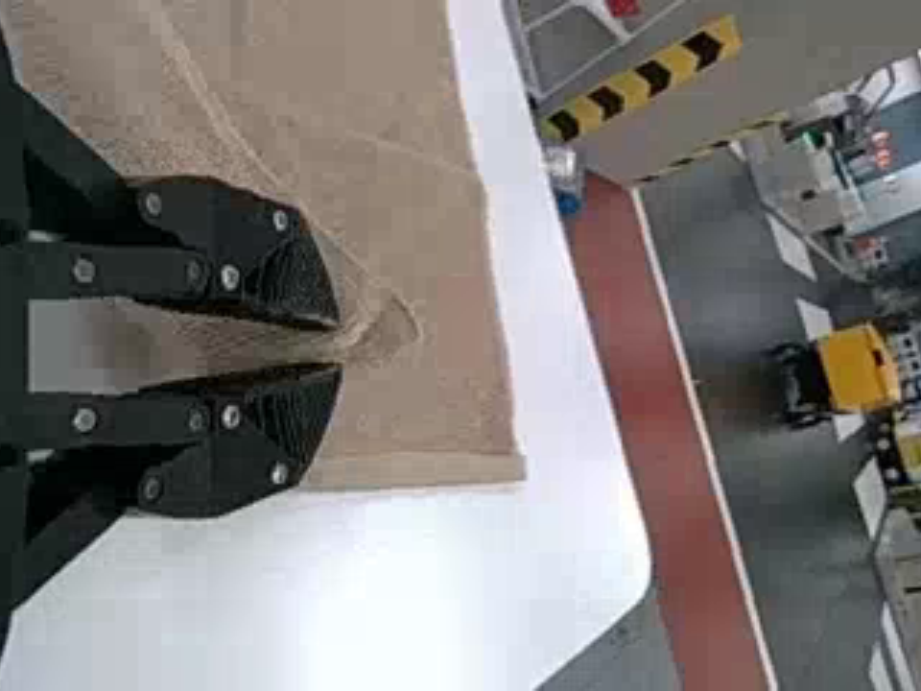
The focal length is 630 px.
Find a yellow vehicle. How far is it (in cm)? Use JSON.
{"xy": [838, 369], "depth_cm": 428.4}
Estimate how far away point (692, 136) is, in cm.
263.7
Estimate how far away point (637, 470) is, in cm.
230.1
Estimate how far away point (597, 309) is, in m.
2.405
